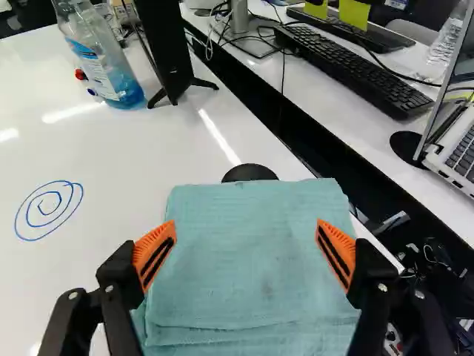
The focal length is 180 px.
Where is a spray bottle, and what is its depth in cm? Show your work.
Pixel: (100, 59)
Endpoints: (80, 59), (116, 41)
Apparent size = sqrt((116 - 80)^2 + (59 - 41)^2) = 40 px
Physical size ≈ 6.8 cm
Distance = focal length * physical size / apparent size = 180 * 6.8 / 40 = 30.6 cm
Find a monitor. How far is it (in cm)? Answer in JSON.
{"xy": [165, 45], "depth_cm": 24.4}
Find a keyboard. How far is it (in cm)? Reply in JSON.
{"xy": [349, 67], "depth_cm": 39.2}
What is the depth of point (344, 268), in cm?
12.7
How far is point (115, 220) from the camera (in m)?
0.230
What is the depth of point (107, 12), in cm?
61.7
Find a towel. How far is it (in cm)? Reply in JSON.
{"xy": [252, 259], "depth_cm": 19.1}
